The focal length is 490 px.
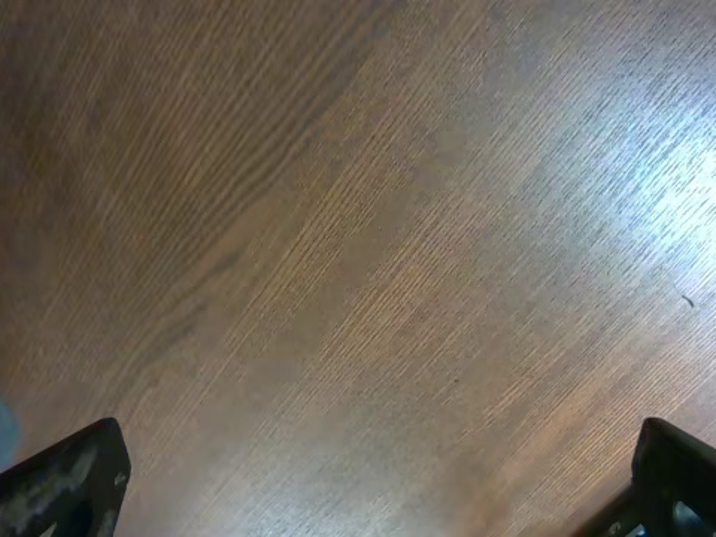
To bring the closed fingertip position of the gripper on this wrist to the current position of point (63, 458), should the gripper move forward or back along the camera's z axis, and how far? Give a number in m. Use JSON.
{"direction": "back", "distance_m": 0.018}

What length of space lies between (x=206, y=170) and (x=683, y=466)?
229mm

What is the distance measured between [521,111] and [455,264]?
3.38 inches

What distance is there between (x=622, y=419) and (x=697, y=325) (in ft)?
0.252

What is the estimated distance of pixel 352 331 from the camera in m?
0.280

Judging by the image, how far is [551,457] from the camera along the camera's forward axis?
0.318 m

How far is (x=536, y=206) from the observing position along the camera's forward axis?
252mm

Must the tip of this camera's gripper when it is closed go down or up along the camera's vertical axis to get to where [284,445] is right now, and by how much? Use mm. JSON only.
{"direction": "down", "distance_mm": 78}

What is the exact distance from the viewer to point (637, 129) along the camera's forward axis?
9.27 inches

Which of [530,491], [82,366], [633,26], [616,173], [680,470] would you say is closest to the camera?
[680,470]

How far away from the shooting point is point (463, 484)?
1.070ft

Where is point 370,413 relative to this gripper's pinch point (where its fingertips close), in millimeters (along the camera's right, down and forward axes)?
(3, 56, 208)

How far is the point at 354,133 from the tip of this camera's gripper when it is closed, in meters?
0.176

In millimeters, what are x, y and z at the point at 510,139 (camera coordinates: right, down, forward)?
(77, -65, 238)

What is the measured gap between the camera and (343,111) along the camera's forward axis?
0.234 m

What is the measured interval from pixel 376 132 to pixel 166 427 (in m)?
0.220

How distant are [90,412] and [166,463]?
5.7 centimetres

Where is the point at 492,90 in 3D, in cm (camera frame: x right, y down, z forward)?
(6.6, -8.6, 23.0)

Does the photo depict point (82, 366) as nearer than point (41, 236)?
No

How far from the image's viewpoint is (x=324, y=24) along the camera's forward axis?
22.0cm

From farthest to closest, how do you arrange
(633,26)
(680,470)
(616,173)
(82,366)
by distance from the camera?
(82,366) → (616,173) → (633,26) → (680,470)

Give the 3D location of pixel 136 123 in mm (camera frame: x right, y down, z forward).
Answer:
(-106, -70, 238)

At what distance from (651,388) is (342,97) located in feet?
0.850

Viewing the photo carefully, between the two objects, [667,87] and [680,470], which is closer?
[680,470]

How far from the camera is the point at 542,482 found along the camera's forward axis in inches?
12.85

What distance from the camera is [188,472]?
1.052ft

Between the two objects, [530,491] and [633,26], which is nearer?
[633,26]
